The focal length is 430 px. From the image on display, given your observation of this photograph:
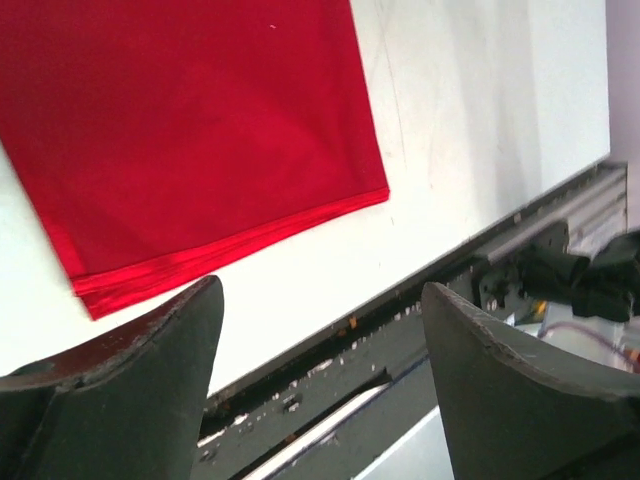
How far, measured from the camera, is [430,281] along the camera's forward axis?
423mm

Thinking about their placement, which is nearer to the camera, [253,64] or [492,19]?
[253,64]

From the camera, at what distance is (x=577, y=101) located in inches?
21.95

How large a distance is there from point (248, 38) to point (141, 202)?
0.129 meters

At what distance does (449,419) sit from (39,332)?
0.724ft

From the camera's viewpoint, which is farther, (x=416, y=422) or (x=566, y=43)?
(x=566, y=43)

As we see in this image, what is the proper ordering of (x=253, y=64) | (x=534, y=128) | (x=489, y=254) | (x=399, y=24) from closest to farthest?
(x=253, y=64), (x=399, y=24), (x=489, y=254), (x=534, y=128)

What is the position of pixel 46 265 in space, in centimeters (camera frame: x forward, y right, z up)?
(23.2, -14.7, -1.4)

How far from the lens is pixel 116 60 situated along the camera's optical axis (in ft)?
0.788

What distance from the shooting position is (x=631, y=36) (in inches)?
23.63

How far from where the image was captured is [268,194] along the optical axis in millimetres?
306

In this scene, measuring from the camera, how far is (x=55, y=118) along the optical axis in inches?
8.92

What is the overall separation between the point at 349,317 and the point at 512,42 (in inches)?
13.66

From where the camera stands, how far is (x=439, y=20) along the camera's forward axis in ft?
1.279

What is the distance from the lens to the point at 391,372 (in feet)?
1.306

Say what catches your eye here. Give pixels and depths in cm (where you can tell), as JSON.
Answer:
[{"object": "rail", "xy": [459, 290]}, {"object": "napkin", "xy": [179, 130], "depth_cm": 26.5}]

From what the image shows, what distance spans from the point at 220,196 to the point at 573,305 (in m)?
0.377

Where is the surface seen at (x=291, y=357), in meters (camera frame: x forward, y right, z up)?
(0.333, -0.022, -0.091)
